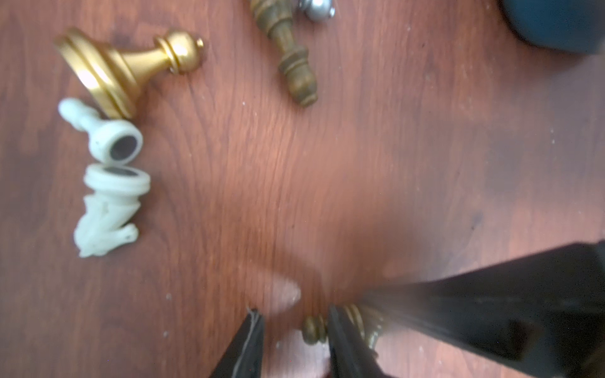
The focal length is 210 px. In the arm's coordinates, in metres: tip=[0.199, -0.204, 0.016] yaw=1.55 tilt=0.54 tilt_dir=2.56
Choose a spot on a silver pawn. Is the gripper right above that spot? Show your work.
Silver pawn: at (324, 13)
Going straight down, the gripper lands at: (295, 302)
Error right in the image ≈ 0.012 m
Error up in the image ≈ 0.127 m
Image right, in the arm's axes = (cos(yaw), sin(yaw)) = (cos(1.55), sin(1.55)) = (0.021, 1.000)
Image up, in the arm's axes = (-sin(yaw), cos(yaw)) = (-1.000, 0.021)
Move = error right × image right + error up × image up = 0.012 × (0.021, 1.000) + 0.127 × (-1.000, 0.021) = (-0.127, 0.015) m
Goal = tip + move = (0.199, -0.204) + (-0.127, 0.015) = (0.072, -0.189) m
Distance to move = √((-0.127)² + 0.015²) = 0.128 m
Lined up (within 0.02 m)? 0.128 ≥ 0.02, so no
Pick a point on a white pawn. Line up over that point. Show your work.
White pawn: at (114, 137)
Going straight down, the gripper lands at: (295, 302)
Error right in the image ≈ -0.065 m
Error up in the image ≈ 0.069 m
Image right, in the arm's axes = (cos(yaw), sin(yaw)) = (cos(1.55), sin(1.55)) = (0.021, 1.000)
Image up, in the arm's axes = (-sin(yaw), cos(yaw)) = (-1.000, 0.021)
Move = error right × image right + error up × image up = -0.065 × (0.021, 1.000) + 0.069 × (-1.000, 0.021) = (-0.070, -0.064) m
Goal = tip + move = (0.199, -0.204) + (-0.070, -0.064) = (0.129, -0.268) m
Distance to move = √((-0.070)² + (-0.064)²) = 0.095 m
Lined up to begin with (within 0.02 m)? 0.095 ≥ 0.02, so no
